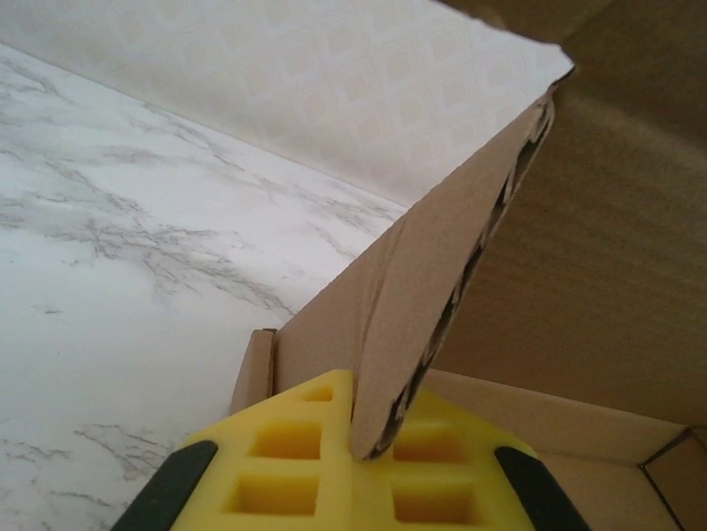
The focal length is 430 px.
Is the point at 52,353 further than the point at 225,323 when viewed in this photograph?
No

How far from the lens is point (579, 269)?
12.8cm

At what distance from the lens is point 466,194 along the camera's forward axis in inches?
2.69

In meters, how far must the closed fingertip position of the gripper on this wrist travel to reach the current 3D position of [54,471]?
0.133

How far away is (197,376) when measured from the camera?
0.210 meters

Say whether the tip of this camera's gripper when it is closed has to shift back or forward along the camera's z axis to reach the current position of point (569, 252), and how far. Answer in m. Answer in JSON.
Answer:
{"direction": "forward", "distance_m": 0.025}

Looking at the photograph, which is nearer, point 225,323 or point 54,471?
point 54,471

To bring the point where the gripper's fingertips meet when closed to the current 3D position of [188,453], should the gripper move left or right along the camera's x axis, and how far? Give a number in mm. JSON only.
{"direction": "left", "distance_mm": 25}

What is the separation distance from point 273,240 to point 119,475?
0.192 metres

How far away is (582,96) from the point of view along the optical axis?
7.7 centimetres

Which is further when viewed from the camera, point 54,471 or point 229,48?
point 229,48

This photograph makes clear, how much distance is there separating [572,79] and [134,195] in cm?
29.6

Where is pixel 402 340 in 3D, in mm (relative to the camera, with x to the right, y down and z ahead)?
(8, 12, 68)

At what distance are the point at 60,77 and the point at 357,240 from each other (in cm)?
30.9

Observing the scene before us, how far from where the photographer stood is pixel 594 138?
0.279 feet

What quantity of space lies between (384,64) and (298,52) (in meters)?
0.087

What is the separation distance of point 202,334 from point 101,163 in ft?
0.570

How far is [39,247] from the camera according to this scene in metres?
0.232

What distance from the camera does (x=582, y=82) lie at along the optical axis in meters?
0.074

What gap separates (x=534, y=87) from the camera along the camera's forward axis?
43.7 cm

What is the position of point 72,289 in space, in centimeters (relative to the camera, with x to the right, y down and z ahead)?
(-14.3, 1.3, 22.0)

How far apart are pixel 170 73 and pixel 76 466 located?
402 millimetres

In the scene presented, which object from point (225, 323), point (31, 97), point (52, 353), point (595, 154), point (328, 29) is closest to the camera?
point (595, 154)

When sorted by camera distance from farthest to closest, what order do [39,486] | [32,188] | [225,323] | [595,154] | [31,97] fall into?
[31,97] → [32,188] → [225,323] → [39,486] → [595,154]

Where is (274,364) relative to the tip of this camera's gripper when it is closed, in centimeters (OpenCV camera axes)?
(-3.2, 1.1, 8.0)

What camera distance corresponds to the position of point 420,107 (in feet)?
1.492

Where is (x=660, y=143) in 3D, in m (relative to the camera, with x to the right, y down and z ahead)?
(0.063, -0.024, 0.087)
